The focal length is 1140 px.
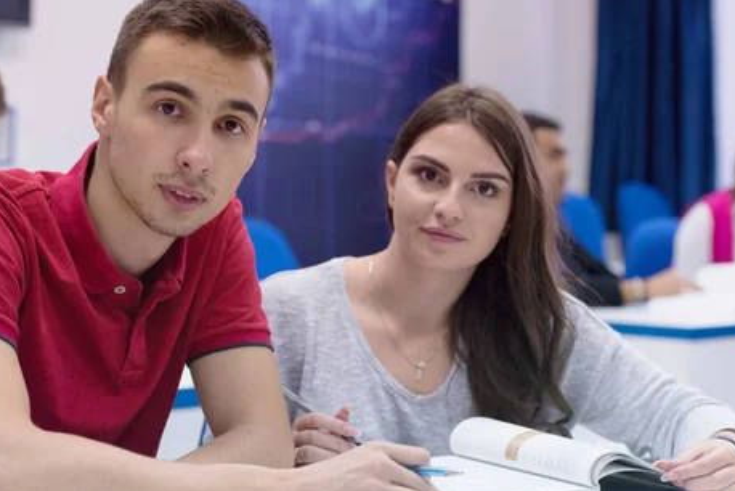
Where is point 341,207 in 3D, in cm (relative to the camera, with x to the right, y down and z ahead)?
(-13, -18, 540)

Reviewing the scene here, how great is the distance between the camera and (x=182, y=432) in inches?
84.8

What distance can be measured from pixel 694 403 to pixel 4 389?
106 centimetres

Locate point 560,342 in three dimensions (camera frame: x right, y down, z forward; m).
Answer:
(0.33, 0.16, 1.93)

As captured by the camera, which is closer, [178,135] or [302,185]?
[178,135]

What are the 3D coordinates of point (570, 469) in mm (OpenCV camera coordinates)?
(248, 273, 1394)

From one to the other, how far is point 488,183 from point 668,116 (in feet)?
16.2

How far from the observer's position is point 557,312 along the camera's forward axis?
75.8 inches

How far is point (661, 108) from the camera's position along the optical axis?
6584mm

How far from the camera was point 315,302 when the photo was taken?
1.93 metres

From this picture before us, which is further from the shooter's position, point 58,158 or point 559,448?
point 58,158

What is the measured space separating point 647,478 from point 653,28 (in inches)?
219

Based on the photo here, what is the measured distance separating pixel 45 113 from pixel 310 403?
214 cm

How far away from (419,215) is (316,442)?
0.47 meters

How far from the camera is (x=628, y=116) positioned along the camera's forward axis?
6.69 meters

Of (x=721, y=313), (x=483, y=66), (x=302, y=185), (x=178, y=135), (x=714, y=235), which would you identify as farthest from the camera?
(x=483, y=66)

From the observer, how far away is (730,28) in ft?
20.9

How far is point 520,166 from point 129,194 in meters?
0.77

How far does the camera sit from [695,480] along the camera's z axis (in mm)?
1425

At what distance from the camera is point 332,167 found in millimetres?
5353

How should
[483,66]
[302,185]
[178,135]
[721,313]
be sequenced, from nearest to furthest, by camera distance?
[178,135], [721,313], [302,185], [483,66]

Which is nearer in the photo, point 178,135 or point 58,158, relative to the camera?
point 178,135

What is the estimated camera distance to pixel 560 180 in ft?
13.6
